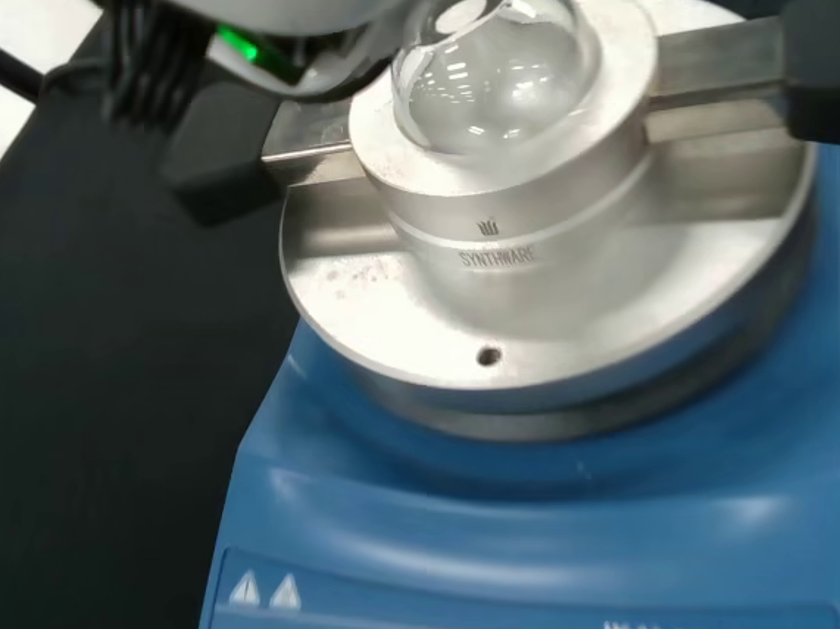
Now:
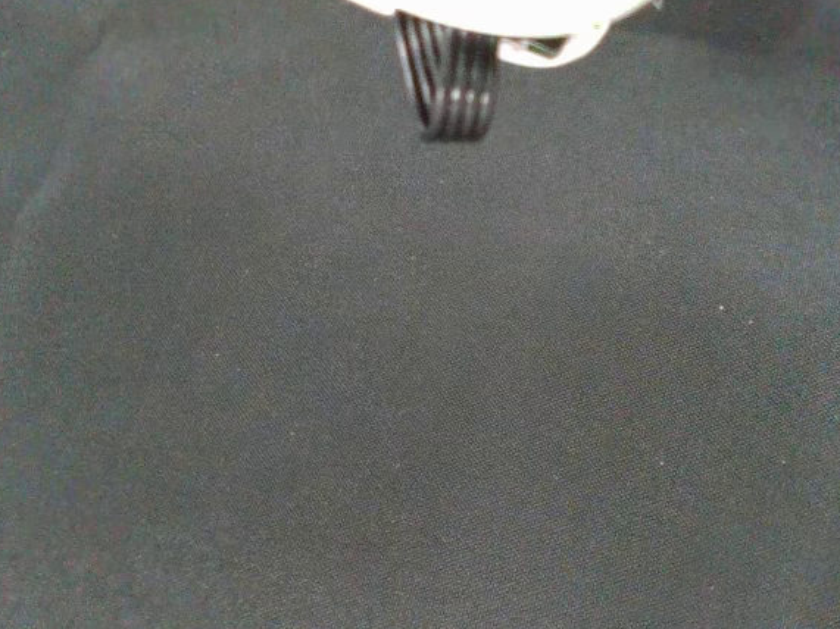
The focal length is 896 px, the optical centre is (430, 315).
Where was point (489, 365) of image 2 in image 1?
out of view
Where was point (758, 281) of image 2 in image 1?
out of view
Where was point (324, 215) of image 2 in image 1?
out of view
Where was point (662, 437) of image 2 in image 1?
out of view
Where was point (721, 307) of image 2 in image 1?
out of view
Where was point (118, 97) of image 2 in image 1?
out of view
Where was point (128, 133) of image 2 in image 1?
out of view
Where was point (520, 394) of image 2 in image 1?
out of view
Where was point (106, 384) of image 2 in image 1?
out of view
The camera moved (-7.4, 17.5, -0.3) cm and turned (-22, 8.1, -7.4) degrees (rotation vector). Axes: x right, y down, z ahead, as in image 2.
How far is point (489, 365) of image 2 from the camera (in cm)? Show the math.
In image 1: out of view, so can't triangulate
Depth ≈ 22.4 cm
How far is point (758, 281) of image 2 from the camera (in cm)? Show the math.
In image 1: out of view, so can't triangulate
Depth ≈ 22.2 cm
